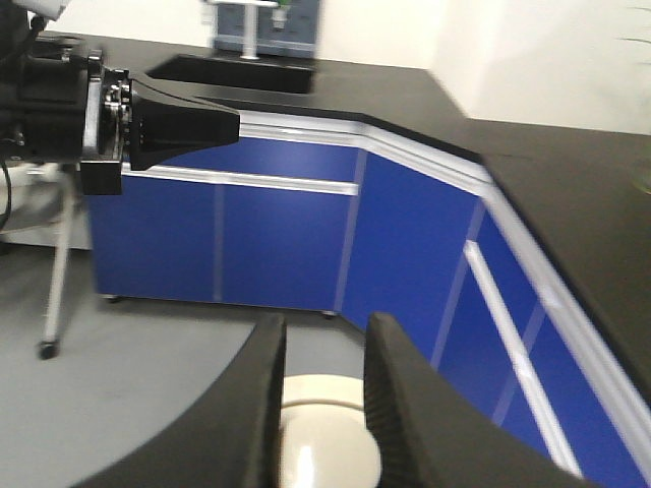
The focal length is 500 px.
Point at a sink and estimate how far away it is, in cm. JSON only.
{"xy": [234, 69], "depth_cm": 177.7}
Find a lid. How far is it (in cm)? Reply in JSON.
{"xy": [323, 447], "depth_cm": 9.3}
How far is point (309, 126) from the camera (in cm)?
135.8
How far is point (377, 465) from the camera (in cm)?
8.8
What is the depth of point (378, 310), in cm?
153.6
